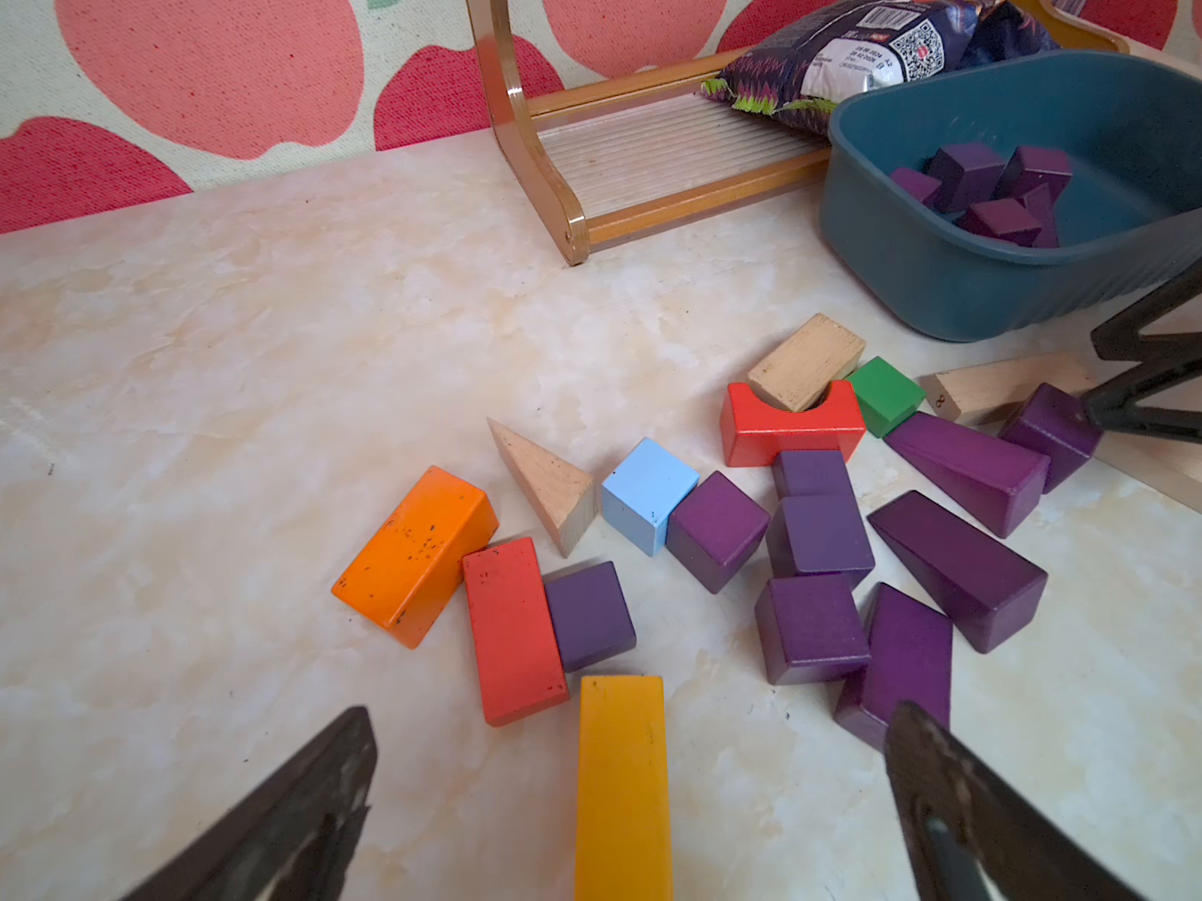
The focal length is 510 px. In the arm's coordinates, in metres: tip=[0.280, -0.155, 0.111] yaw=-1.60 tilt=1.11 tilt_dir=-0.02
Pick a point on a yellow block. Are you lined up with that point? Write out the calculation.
Yellow block: at (625, 824)
Spot straight below the gripper: (629, 772)
Offset right in the picture ≈ -0.002 m
Offset up in the picture ≈ -0.012 m
Picture right, in the arm's axes = (cos(yaw), sin(yaw)) = (cos(-1.60), sin(-1.60)) = (-0.029, -1.000)
Picture up, in the arm's axes = (-sin(yaw), cos(yaw)) = (1.000, -0.029)
Move = offset right × picture right + offset up × picture up = -0.002 × (-0.029, -1.000) + (-0.012) × (1.000, -0.029) = (-0.012, 0.002) m
New position = tip + move = (0.280, -0.155) + (-0.012, 0.002) = (0.268, -0.153) m
Distance to move = √((-0.012)² + 0.002²) = 0.012 m
Lined up (within 0.02 m)? 0.012 < 0.02, so yes
